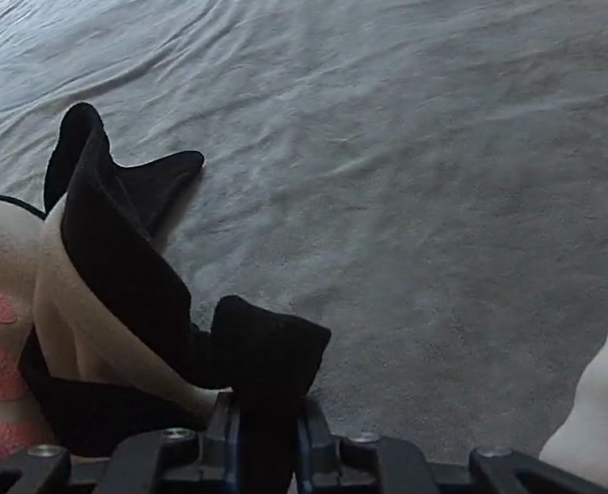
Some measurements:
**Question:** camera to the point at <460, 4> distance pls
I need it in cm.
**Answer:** 39.2 cm

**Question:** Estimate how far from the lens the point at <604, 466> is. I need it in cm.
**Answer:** 12.5 cm

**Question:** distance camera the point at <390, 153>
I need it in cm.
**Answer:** 28.8 cm

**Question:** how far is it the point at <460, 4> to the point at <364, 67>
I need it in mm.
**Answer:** 97 mm

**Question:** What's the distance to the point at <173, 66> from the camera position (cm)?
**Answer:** 46.5 cm

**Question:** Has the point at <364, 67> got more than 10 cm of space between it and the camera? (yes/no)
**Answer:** Yes

